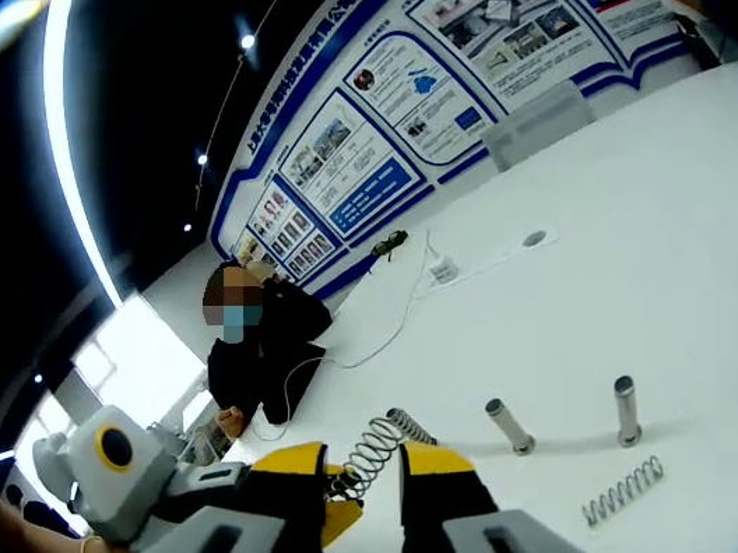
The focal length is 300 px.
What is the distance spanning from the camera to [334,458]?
0.309 m

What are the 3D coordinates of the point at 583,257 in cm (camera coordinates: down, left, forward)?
(-2.9, -24.8, 27.5)

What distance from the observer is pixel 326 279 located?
3.763 metres

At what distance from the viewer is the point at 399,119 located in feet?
6.691

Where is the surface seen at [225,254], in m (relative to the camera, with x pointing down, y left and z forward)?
(-0.417, 2.451, 4.626)

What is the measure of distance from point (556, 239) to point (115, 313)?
519.5 cm

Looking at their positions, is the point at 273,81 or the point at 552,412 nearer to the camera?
the point at 552,412

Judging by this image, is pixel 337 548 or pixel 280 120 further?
pixel 280 120

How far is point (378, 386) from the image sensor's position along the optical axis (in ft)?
1.282

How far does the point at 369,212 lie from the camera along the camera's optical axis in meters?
2.777

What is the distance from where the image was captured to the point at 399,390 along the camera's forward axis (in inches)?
13.64

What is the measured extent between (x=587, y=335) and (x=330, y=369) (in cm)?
48.9

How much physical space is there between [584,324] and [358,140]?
2.452 metres

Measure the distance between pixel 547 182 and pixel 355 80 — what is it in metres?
2.016

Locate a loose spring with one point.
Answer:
(624,492)

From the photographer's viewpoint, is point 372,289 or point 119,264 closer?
point 372,289

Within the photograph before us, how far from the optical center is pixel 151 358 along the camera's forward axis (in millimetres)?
3479

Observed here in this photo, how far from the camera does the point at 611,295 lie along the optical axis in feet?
0.665
